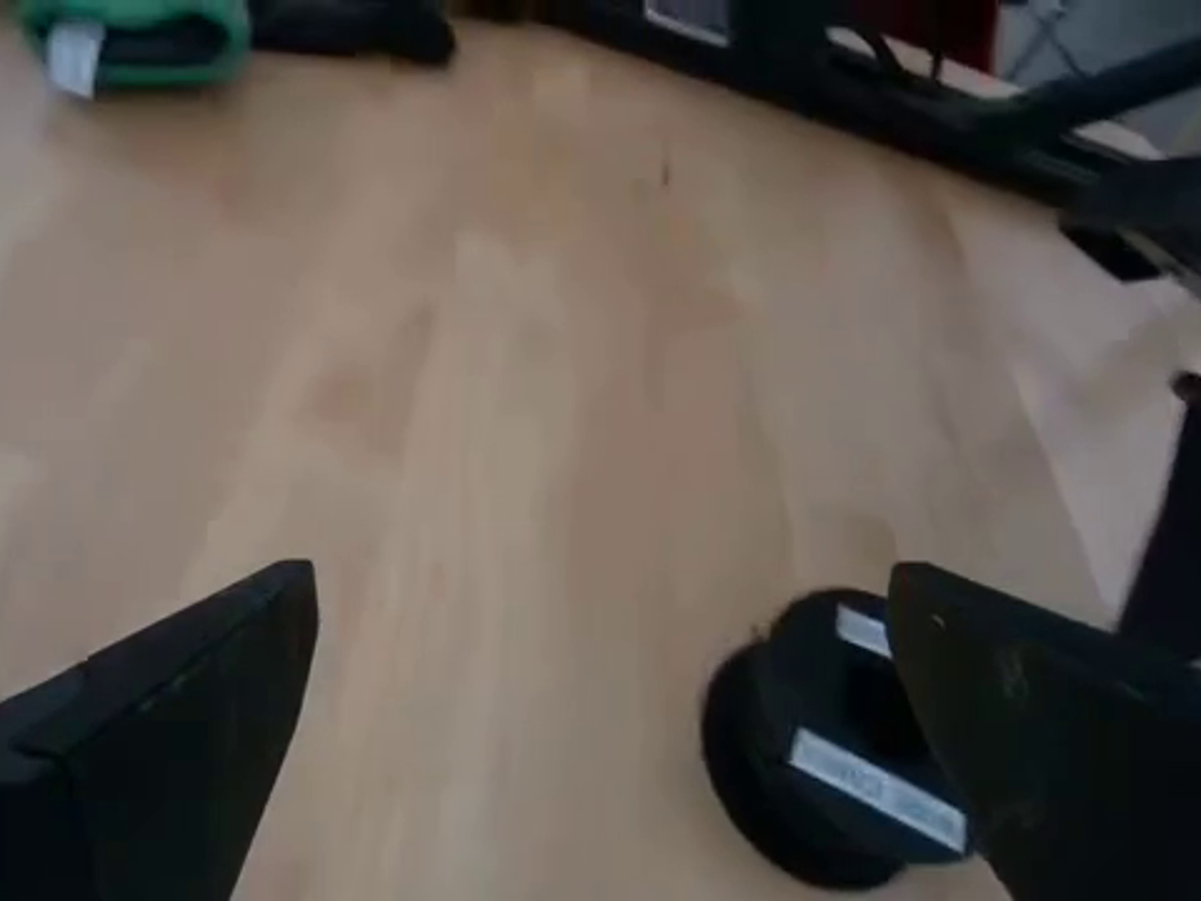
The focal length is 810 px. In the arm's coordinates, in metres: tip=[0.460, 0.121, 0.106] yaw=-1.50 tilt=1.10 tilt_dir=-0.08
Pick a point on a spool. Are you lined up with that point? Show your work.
Spool: pixel (831, 767)
Where the gripper would land, going straight down: (456, 830)
Gap right in the picture ≈ 0.079 m
Gap up in the picture ≈ 0.010 m
Picture right, in the arm's axes = (cos(yaw), sin(yaw)) = (cos(-1.50), sin(-1.50)) = (0.071, -0.997)
Picture up, in the arm's axes = (-sin(yaw), cos(yaw)) = (0.997, 0.071)
Move = gap right * picture right + gap up * picture up = 0.079 * (0.071, -0.997) + 0.010 * (0.997, 0.071) = (0.016, -0.078) m
Goal = tip + move = (0.460, 0.121) + (0.016, -0.078) = (0.476, 0.043) m
Length of the move = sqrt(0.016^2 + (-0.078)^2) = 0.080 m
Lined up (within 0.02 m)? 0.080 >= 0.02, so no
